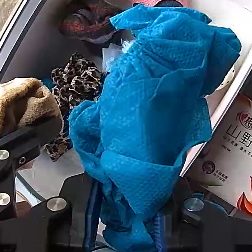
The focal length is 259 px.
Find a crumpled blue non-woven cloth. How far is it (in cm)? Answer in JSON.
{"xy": [158, 95], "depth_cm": 7.9}
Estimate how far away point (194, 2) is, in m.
0.29
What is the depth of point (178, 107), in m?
0.08
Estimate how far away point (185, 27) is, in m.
0.09
